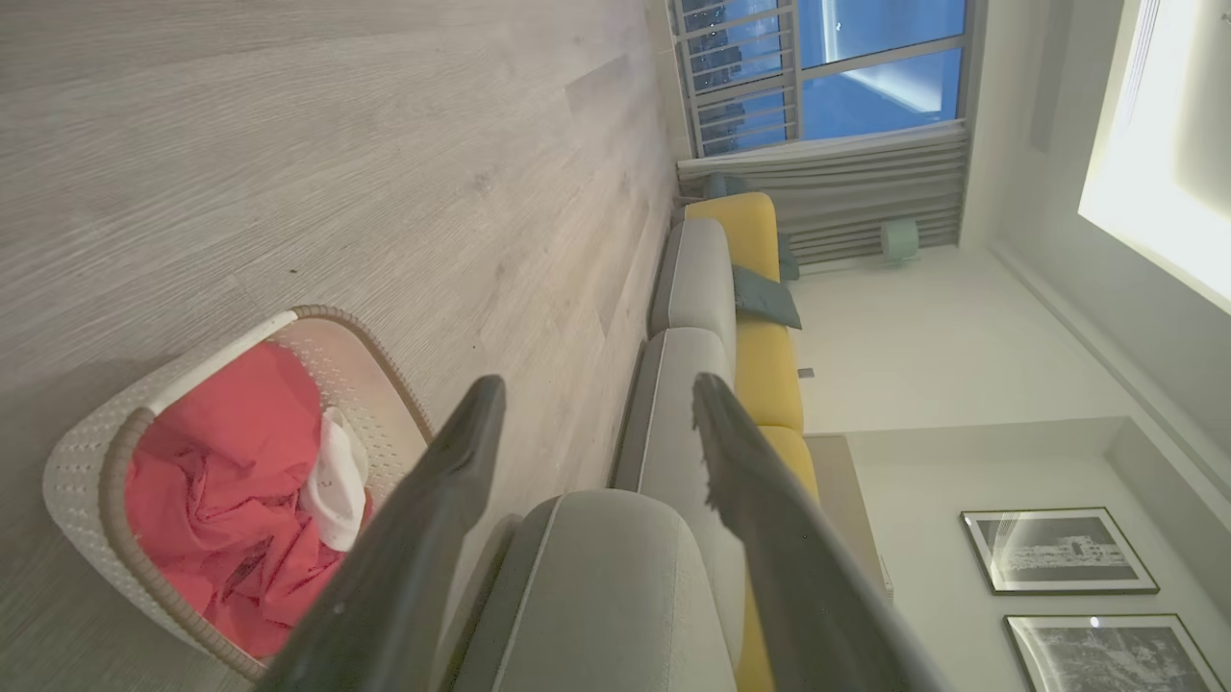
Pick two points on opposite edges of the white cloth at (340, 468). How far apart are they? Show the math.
Actual size ≈ 11.1 cm
Edge pixels: (322, 541), (351, 426)
Size in pixels = sqrt((351 - 322)^2 + (541 - 426)^2) = 119 px
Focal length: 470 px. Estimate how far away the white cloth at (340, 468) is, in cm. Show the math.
Distance = focal length * actual size / size in pixels = 470 * 11.1 / 119 = 43.8 cm
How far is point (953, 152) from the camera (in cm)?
345.6
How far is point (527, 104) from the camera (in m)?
1.200
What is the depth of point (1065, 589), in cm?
189.4
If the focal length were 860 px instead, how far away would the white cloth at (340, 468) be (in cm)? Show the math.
Distance = focal length * actual size / size in pixels = 860 * 11.1 / 119 = 80.2 cm
